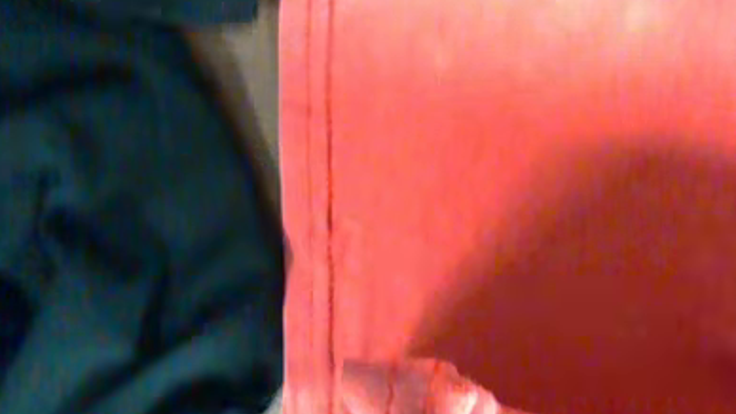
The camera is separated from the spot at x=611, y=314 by 7.6 inches.
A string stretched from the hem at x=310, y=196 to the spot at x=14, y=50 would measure 3.5 inches.
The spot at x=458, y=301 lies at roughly 7.7 inches from the camera.
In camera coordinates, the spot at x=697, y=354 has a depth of 7.8 inches.
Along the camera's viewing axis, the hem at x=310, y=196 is 7.6 inches out.
